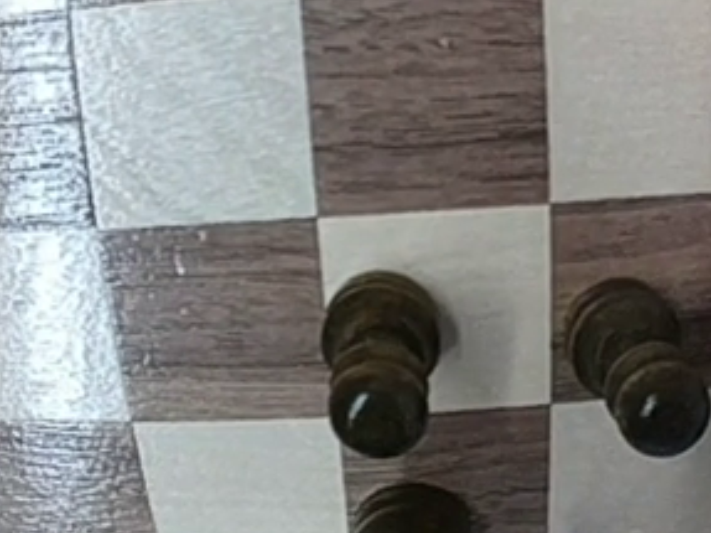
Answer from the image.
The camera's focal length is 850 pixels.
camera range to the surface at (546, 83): 10 cm
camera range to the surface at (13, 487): 13 cm
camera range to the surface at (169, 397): 12 cm
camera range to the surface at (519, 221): 11 cm
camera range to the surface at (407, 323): 11 cm
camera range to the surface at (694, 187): 11 cm
